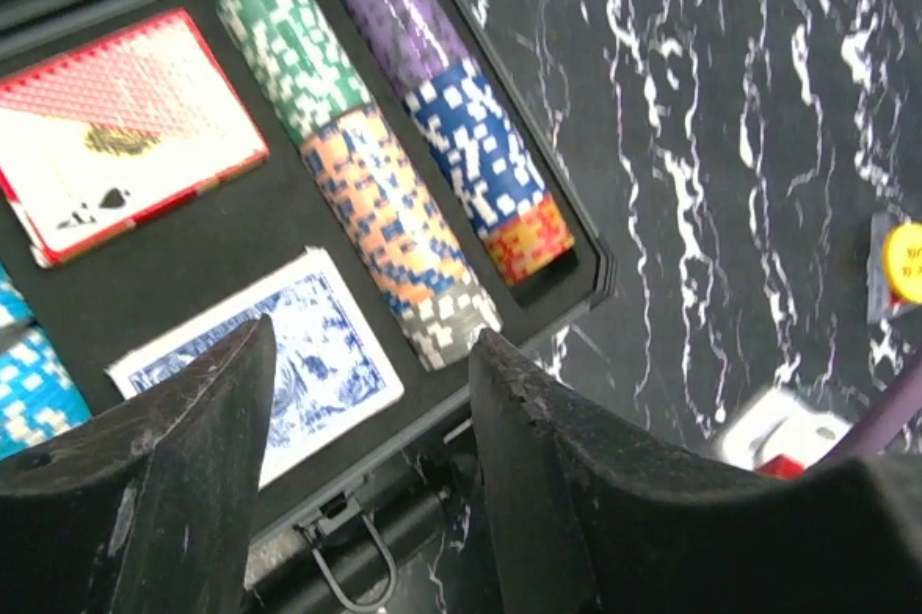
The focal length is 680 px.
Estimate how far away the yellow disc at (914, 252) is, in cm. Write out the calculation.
Real span ≈ 5.2 cm
Endpoints: (914, 223), (914, 303)
Span in pixels = 303 − 223 = 80 px
Depth = focal length × real span ÷ span in pixels = 680 × 5.2 ÷ 80 = 44.2 cm
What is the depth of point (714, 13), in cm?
42.5
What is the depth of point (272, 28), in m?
0.261
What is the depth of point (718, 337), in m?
0.389
